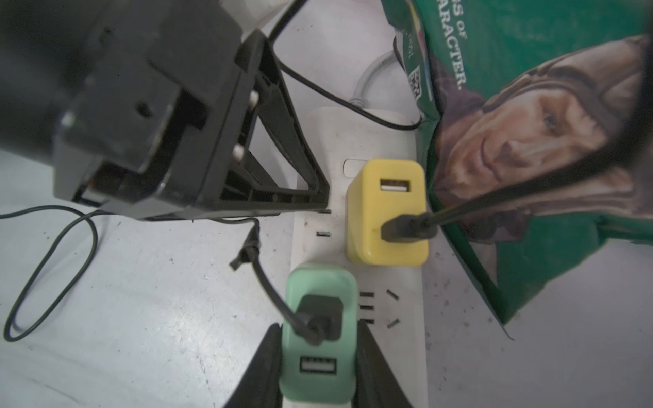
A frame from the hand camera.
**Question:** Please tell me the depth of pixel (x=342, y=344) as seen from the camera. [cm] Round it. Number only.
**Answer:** 7

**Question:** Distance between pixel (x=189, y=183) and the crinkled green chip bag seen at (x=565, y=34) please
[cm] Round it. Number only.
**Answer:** 15

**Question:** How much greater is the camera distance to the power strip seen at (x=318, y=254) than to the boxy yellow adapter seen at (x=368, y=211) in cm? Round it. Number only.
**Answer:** 5

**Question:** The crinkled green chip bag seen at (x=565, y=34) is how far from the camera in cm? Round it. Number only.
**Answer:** 9

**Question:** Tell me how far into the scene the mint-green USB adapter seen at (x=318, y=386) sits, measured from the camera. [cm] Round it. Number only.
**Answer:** 7

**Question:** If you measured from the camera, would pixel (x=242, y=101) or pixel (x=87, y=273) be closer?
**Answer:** pixel (x=242, y=101)

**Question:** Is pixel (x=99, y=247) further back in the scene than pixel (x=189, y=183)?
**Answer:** yep

